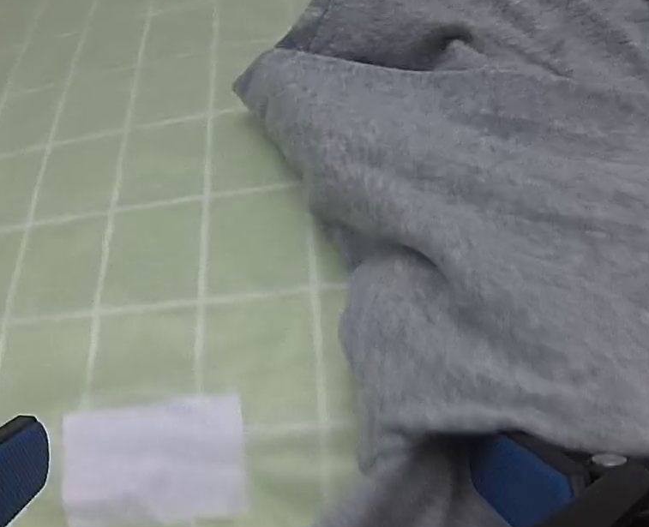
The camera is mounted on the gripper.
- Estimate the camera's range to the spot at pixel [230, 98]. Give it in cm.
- Roughly 27.1 cm
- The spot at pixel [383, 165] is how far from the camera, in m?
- Roughly 0.203 m
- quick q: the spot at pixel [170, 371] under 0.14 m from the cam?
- No
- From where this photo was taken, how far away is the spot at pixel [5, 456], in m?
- Roughly 0.107 m
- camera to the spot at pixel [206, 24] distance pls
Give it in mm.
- Roughly 309 mm
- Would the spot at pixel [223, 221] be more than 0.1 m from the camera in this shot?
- Yes
